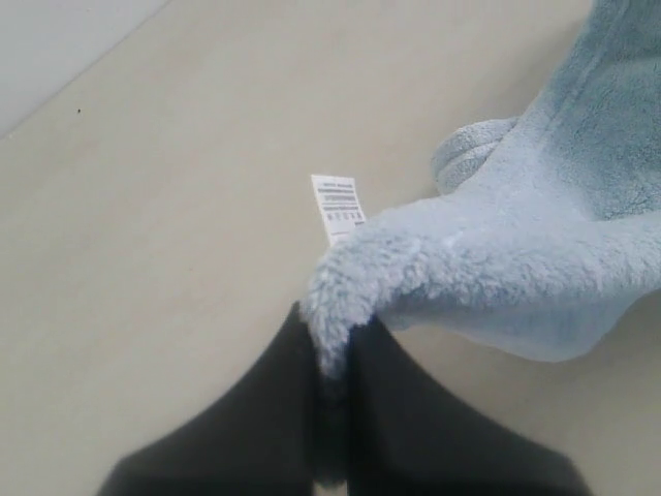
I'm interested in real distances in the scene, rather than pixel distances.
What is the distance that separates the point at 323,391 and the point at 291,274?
0.928 ft

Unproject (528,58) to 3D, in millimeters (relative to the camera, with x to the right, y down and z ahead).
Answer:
(147, -123, 379)

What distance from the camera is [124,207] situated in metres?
0.480

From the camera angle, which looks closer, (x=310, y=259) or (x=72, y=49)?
(x=310, y=259)

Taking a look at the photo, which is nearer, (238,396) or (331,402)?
(238,396)

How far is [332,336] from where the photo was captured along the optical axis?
103 millimetres

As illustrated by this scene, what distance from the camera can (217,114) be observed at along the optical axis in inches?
18.88

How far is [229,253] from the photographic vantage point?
41.4 cm

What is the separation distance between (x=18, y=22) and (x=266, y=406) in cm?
53.2

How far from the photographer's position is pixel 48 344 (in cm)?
45.2

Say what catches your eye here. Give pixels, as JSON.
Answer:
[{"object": "label", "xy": [338, 207]}]

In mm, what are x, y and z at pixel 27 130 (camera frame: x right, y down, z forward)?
(-342, -107, 583)

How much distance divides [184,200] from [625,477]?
0.373 metres

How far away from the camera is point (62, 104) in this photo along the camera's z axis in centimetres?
57.5

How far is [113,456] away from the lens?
0.386m

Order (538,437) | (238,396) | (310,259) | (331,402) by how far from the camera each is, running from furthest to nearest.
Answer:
(310,259) > (538,437) > (331,402) > (238,396)

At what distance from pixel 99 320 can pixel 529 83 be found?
0.394m

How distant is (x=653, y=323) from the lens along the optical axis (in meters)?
0.288
